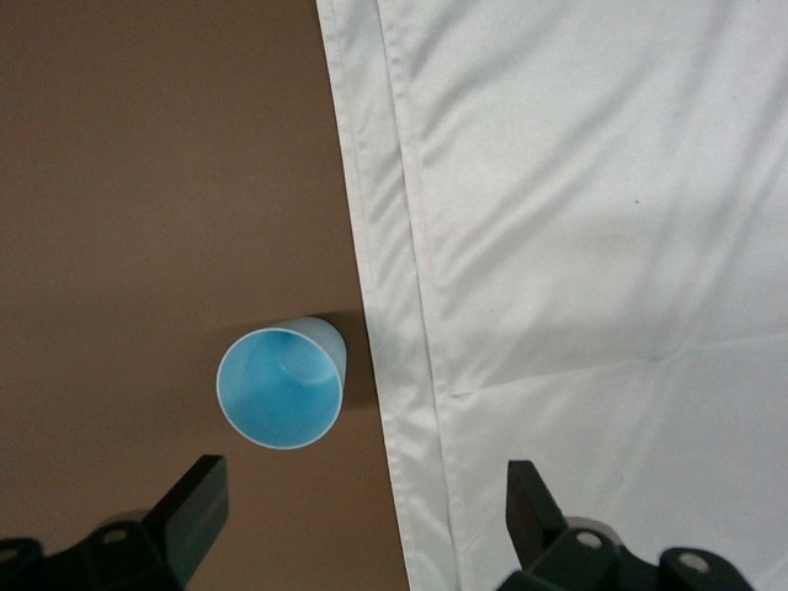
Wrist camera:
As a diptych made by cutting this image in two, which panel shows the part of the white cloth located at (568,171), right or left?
Right.
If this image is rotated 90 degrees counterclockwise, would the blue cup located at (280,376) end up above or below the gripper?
Below.
